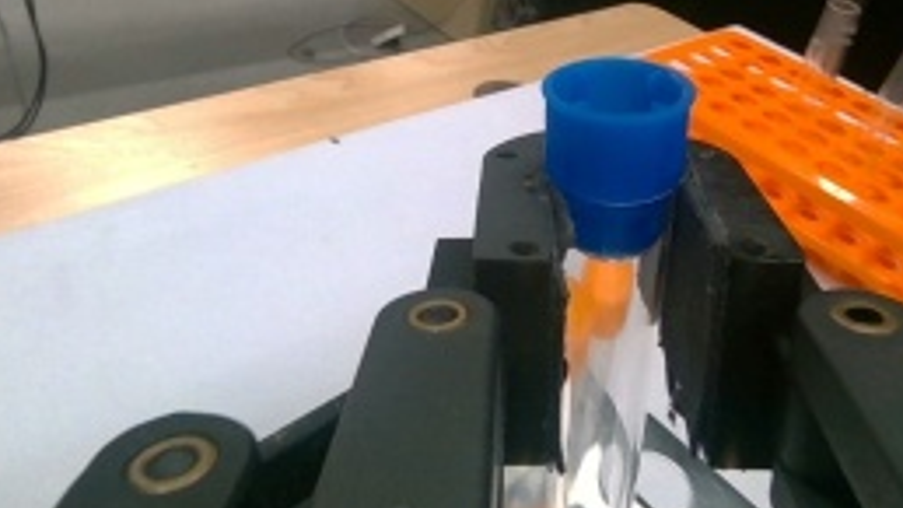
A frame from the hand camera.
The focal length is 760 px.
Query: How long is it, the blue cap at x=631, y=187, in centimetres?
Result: 2.8 cm
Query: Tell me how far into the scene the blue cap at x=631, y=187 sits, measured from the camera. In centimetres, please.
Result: 9.4 cm
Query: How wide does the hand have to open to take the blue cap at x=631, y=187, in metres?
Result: 0.017 m
